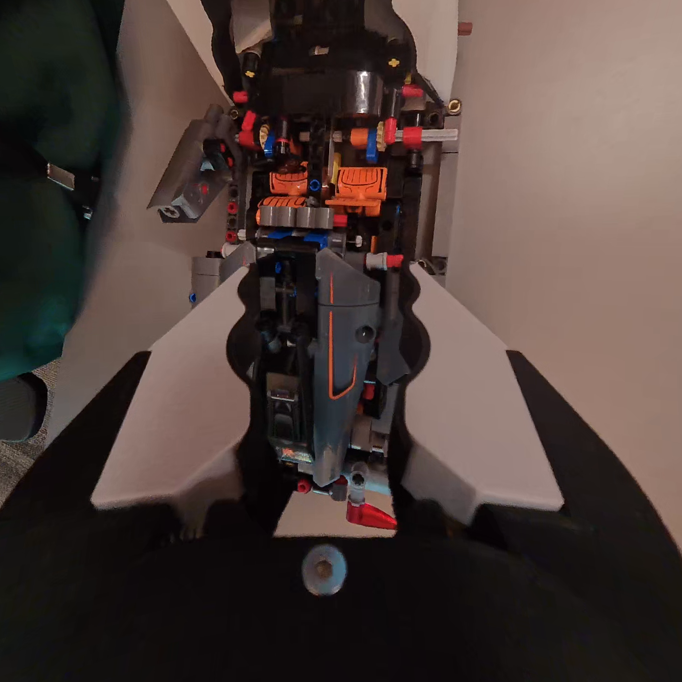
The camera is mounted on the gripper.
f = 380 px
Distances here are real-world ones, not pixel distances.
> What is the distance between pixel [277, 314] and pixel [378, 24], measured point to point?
Best guess: 0.120m.
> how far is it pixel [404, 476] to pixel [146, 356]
Somewhere around 0.063m.
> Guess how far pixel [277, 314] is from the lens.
Maybe 0.155m.
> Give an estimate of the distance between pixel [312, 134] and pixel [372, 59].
The distance is about 0.038m.
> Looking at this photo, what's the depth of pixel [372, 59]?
Pixel [372, 59] sits about 0.147m away.
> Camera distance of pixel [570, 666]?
The camera is 0.047m from pixel [570, 666].
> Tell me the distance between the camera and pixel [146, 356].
Looks like 0.089m.
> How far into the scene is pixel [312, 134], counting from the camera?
0.161m.
